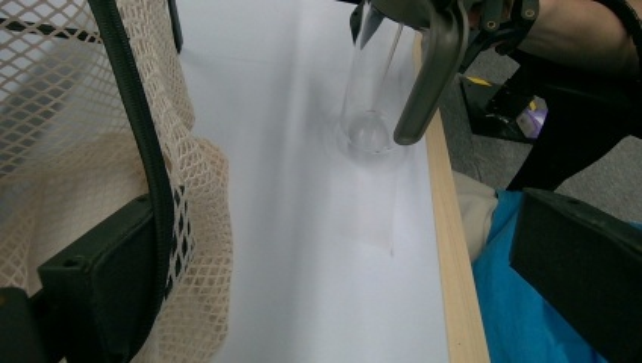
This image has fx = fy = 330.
[request] Give me the depth of the spot seen at 371,97. Roughly is fine. Reply in plain English.
[reply] 25 cm or so.
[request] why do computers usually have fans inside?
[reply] they blow air over the hot parts so the computer doesn't overheat.
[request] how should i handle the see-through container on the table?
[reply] grip it gently around its sides and keep it upright, since it could be breakable or tip over.
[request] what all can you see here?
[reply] there's a cream mesh basket, a clear container, a white table with a wooden edge, dark gripper parts, someone's arm and some bright blue fabric.
[request] Distance of the surface at 627,171 from camera < 280 cm?
[reply] yes
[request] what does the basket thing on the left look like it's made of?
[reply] it looks like cream-coloured mesh netting with dark fabric trim along the edge.
